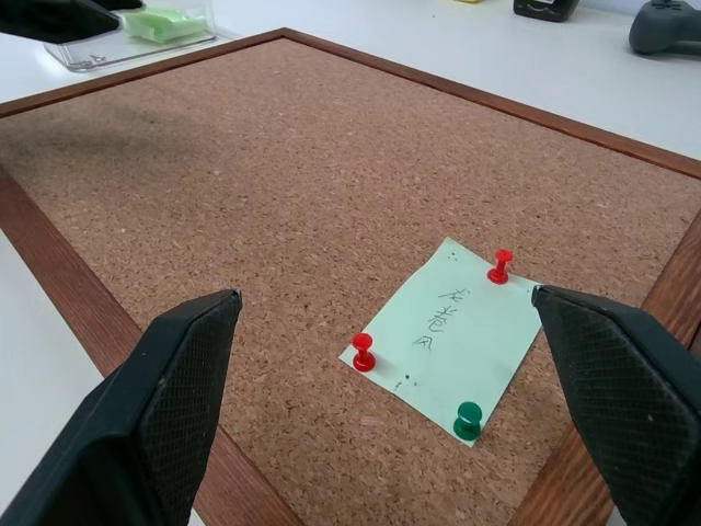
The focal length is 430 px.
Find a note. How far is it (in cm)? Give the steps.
Location: (454, 334)
Endpoints: (389, 301), (515, 371)
Apparent span = √((515 - 389)² + (371 - 301)²) = 144 px
Real span ≈ 5.0 cm
Depth = focal length · real span / apparent span = 430 · 5.0 / 144 = 14.9 cm
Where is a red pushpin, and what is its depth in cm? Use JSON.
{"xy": [364, 361], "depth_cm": 14.3}
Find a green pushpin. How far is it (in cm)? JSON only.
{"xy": [468, 426], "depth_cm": 12.1}
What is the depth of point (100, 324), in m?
0.154
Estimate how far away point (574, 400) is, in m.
0.086
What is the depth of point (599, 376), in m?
0.077
